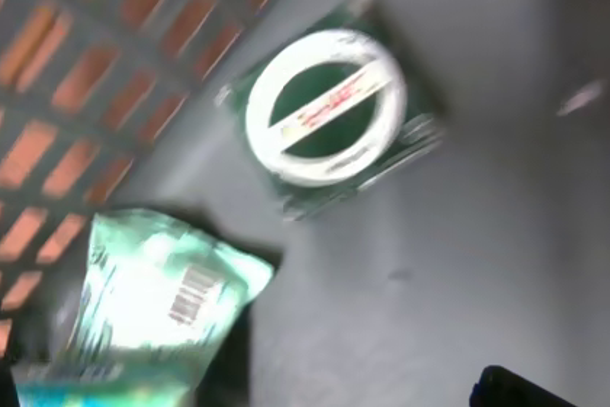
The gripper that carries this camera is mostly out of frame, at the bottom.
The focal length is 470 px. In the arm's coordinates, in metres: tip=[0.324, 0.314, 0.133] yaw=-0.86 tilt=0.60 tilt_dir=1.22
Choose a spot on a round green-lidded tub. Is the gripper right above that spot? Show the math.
Round green-lidded tub: pixel (331, 96)
Where the gripper would land: (320, 321)
Gap right in the image ≈ 0.008 m
Gap up in the image ≈ 0.086 m
Image right, in the arm's axes = (cos(yaw), sin(yaw)) = (cos(-0.86), sin(-0.86)) = (0.652, -0.758)
Image up, in the arm's axes = (-sin(yaw), cos(yaw)) = (0.758, 0.652)
Move = gap right × image right + gap up × image up = 0.008 × (0.652, -0.758) + 0.086 × (0.758, 0.652) = (0.070, 0.050) m
Goal = tip + move = (0.324, 0.314) + (0.070, 0.050) = (0.394, 0.364) m
Distance to move = √(0.070² + 0.050²) = 0.086 m
Lined up (within 0.02 m)? 0.086 ≥ 0.02, so no
